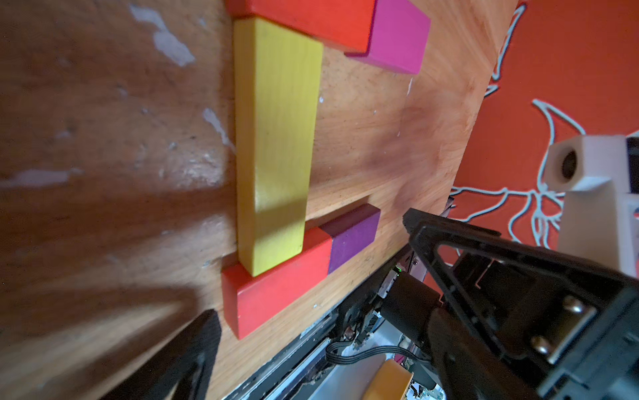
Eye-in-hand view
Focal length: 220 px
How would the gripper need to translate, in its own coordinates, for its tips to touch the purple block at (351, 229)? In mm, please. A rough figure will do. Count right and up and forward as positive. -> (19, 1, 60)
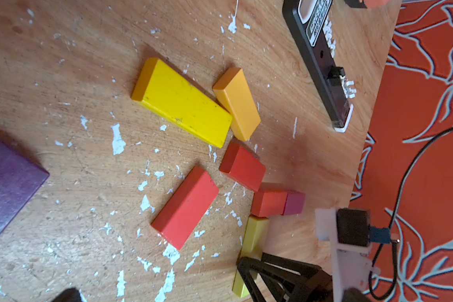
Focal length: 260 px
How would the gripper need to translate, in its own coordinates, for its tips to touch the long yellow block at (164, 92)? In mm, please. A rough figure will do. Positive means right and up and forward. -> (-30, 40, 115)
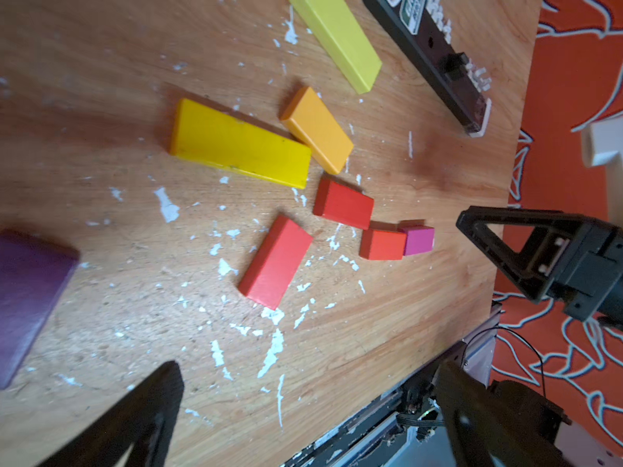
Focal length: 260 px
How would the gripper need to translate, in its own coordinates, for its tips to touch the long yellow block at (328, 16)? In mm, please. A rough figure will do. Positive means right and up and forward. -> (15, 129, 168)
